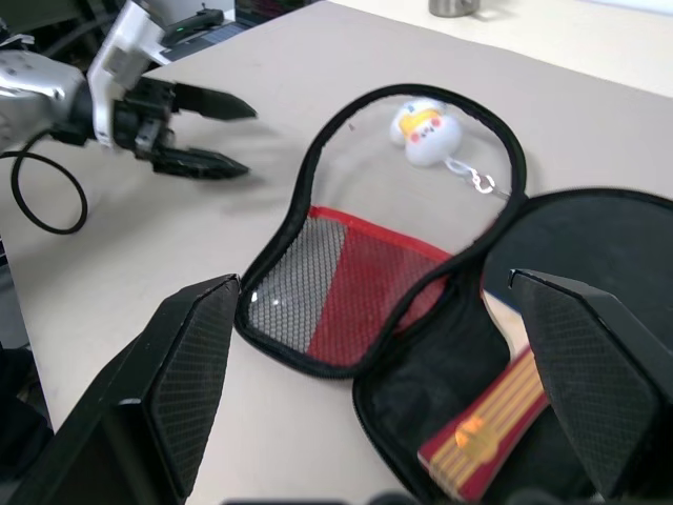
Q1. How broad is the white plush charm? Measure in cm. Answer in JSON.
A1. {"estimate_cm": 6.3}

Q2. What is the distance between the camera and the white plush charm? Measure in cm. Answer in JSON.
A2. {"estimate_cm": 36.3}

